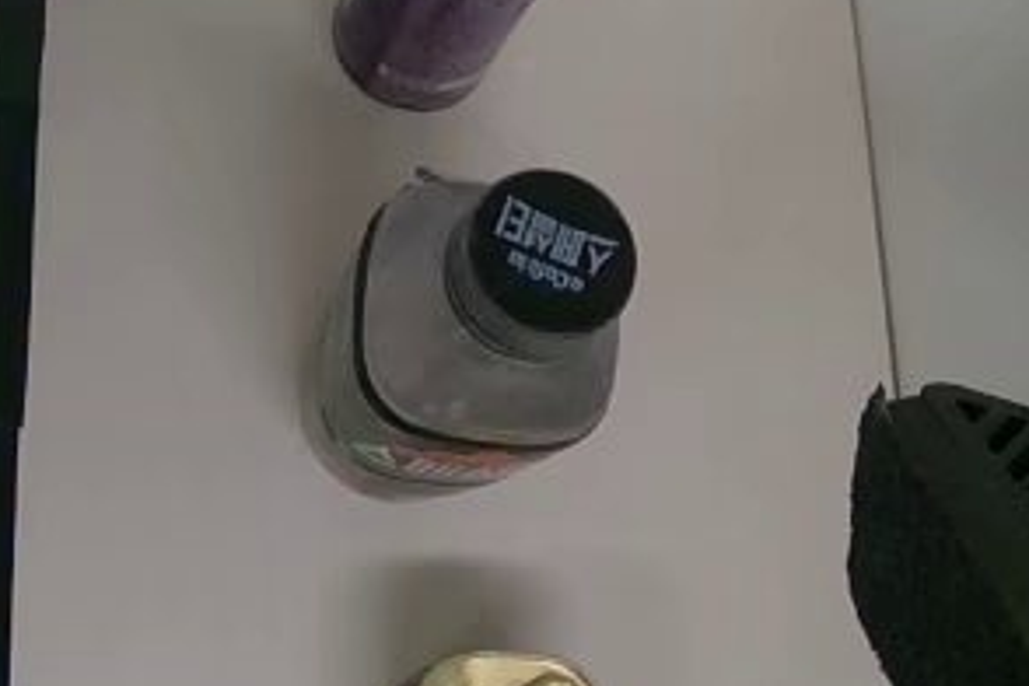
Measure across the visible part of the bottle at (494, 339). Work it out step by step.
Real size ≈ 7.2 cm
Edge pixels: (335, 307), (613, 363)
Size in pixels = √((613 − 335)² + (363 − 307)²) = 284 px
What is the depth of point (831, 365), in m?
0.497
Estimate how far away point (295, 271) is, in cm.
45.3
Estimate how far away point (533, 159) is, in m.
0.486
